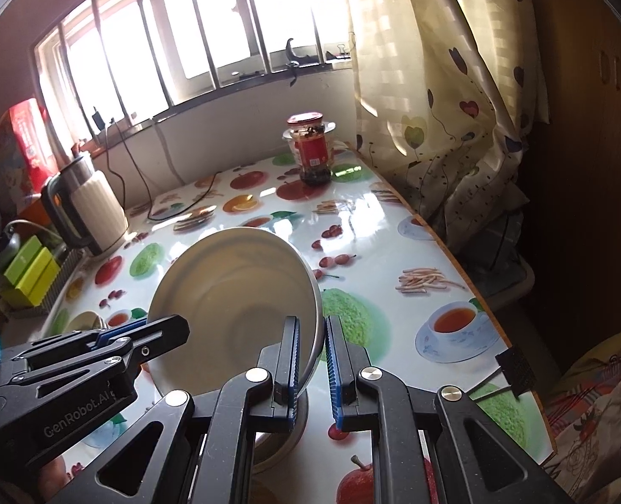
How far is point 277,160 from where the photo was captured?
0.646m

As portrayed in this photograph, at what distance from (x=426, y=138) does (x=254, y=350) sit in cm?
52.1

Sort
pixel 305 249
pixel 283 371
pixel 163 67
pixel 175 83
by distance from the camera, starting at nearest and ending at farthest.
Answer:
pixel 283 371
pixel 305 249
pixel 163 67
pixel 175 83

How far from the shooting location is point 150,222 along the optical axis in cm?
54.3

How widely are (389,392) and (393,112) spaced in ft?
1.880

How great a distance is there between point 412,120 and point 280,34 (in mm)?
451

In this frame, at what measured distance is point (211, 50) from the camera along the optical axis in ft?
1.587

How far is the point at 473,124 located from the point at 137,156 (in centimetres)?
89.0

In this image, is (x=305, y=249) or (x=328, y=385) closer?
(x=328, y=385)

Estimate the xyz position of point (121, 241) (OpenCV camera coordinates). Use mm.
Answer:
(-446, -27, 497)

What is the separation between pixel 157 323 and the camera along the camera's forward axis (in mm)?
123

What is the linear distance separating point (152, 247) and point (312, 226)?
0.328 metres

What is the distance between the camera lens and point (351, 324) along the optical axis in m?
0.265

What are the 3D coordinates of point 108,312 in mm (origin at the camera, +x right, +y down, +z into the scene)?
(-349, 104, 340)

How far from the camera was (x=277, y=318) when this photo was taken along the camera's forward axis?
154 millimetres

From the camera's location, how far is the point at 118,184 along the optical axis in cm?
61.6

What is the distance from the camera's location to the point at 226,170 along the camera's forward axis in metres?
0.693

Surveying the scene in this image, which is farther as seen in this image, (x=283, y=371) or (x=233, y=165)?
(x=233, y=165)

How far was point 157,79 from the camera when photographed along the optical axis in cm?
49.7

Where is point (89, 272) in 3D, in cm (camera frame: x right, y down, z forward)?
(-51.6, 4.5, 44.5)

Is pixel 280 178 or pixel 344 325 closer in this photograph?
pixel 344 325

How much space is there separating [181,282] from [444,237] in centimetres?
56.3

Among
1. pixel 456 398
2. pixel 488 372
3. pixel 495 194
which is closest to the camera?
pixel 456 398
